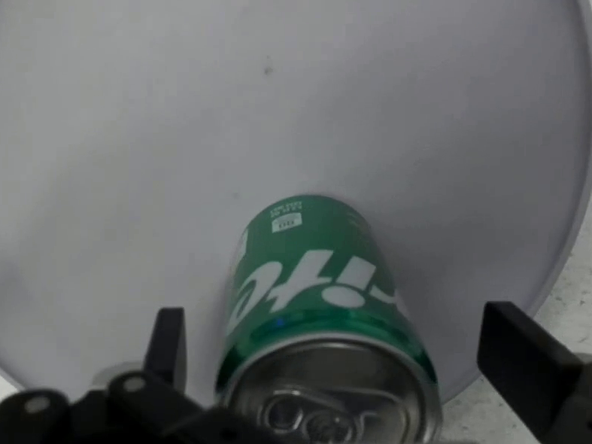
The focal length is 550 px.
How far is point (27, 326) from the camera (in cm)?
24.6
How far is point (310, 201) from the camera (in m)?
0.202
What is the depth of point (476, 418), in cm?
25.6
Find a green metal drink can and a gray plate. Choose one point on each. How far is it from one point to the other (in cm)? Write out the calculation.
Green metal drink can: at (326, 375), depth ~ 13.4 cm
Gray plate: at (99, 126), depth ~ 21.3 cm
Gap in the image plane ~ 10.9 cm
Depth gap = 21.3 - 13.4 = 7.9 cm
Distance = sqrt(gap in the image plane**2 + depth gap**2) = sqrt(10.9**2 + 7.9**2) = 13.5 cm
